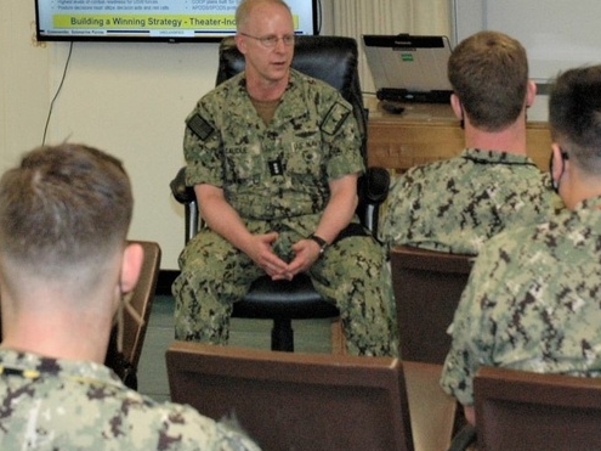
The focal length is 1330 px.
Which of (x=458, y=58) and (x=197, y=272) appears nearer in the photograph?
(x=458, y=58)

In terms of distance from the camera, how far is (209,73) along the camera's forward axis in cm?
615

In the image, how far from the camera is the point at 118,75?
20.5ft

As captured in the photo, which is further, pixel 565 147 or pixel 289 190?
pixel 289 190

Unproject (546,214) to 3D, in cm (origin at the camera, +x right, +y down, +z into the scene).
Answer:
(58, -3, 316)

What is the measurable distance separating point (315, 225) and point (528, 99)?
1189 millimetres

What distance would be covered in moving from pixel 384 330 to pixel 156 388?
1.12 meters

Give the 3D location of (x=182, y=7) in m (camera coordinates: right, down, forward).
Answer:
(-0.53, -0.99, 5.98)

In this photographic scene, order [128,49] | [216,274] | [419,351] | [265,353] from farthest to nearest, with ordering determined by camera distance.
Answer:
[128,49] > [216,274] > [419,351] > [265,353]

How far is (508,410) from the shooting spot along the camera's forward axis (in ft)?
6.51

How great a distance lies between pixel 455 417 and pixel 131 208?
1115 millimetres

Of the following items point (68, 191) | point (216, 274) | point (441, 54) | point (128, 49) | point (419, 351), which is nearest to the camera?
point (68, 191)

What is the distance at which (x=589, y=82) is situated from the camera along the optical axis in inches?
88.9

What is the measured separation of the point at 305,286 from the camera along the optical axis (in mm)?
4061

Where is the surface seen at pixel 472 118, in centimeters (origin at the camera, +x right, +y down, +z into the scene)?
(41, -25, 317)

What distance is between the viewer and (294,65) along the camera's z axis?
465 cm

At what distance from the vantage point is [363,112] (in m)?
4.61

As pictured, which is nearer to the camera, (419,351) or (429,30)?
(419,351)

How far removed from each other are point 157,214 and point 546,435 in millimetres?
4509

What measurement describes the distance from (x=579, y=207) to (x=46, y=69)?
465 cm

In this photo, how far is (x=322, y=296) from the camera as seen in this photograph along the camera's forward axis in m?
4.04

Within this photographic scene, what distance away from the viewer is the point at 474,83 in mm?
3117

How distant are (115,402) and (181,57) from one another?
16.0 ft
